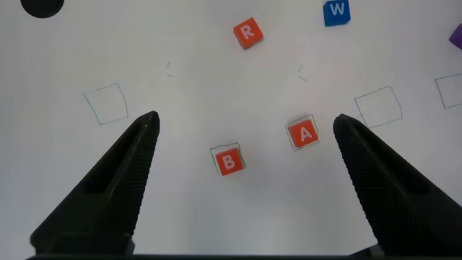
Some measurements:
The true width of the block at (x=247, y=32) is three centimetres.
From where the picture was taken, the block at (x=247, y=32) is about thirty-one centimetres away.
